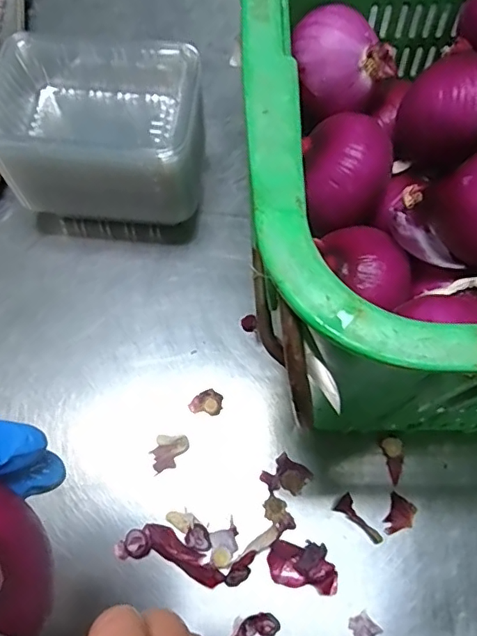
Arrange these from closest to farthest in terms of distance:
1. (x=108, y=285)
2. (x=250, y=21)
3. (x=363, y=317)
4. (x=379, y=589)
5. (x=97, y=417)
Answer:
(x=363, y=317) → (x=250, y=21) → (x=379, y=589) → (x=97, y=417) → (x=108, y=285)

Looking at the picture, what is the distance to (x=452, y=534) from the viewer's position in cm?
45.4

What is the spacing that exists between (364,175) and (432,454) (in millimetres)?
257

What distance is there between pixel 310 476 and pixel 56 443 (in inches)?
9.23

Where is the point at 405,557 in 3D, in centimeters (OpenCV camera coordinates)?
(14.4, 20.6, 44.6)

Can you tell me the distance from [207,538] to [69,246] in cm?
33.4

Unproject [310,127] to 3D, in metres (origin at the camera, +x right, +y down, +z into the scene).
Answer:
(0.067, -0.176, 0.498)

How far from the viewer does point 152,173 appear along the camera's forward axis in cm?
47.2

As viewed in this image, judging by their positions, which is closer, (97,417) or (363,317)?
(363,317)

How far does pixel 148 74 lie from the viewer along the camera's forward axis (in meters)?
0.532

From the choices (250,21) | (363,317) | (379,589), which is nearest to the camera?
(363,317)

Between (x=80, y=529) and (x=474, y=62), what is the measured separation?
513 mm

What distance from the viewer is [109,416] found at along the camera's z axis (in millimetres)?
493

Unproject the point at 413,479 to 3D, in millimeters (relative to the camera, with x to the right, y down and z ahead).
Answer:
(157, 145, 468)

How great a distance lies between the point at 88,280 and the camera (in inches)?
21.81

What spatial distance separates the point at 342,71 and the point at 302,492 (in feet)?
1.212

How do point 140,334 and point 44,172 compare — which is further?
point 140,334

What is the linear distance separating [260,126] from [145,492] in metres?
0.342

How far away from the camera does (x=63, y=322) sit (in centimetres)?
53.3

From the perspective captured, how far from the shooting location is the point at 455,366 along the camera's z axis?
18.8 cm

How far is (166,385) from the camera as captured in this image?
1.647 feet

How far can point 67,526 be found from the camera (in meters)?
0.455

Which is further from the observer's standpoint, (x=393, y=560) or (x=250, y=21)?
(x=393, y=560)
